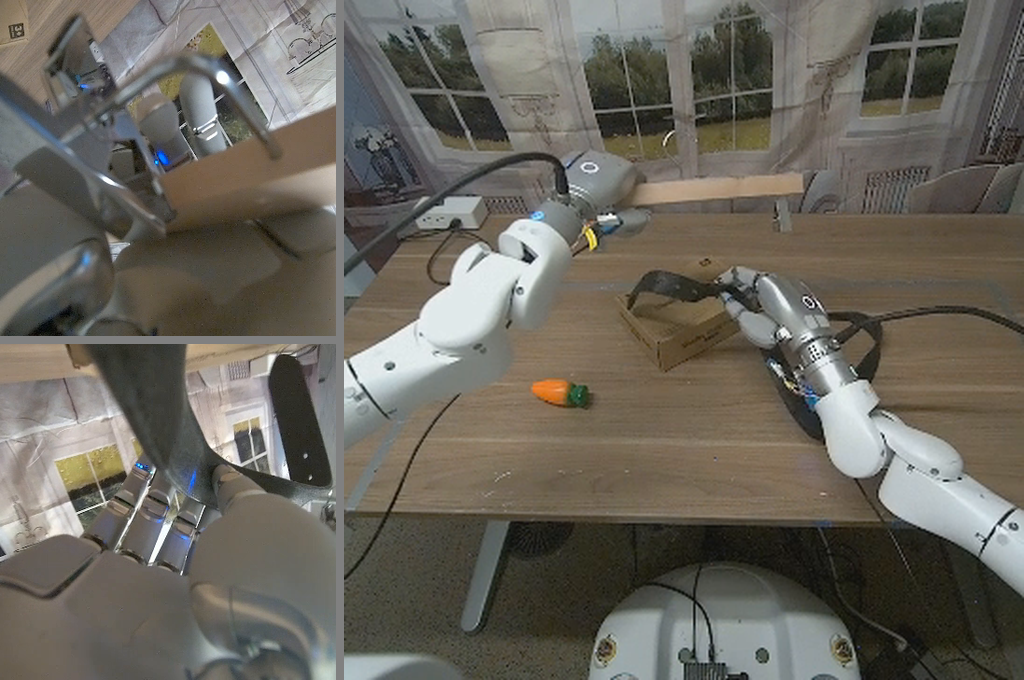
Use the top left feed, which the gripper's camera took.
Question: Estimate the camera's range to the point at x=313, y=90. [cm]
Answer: Approx. 37.1 cm.

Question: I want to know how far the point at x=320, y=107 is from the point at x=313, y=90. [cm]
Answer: Approx. 3.0 cm.

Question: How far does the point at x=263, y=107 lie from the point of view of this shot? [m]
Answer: Approx. 0.397 m.

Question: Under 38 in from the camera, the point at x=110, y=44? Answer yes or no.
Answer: Yes.

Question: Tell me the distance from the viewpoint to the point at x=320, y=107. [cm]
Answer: Approx. 37.4 cm.

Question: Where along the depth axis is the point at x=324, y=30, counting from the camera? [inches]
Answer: Approx. 14.1 in.

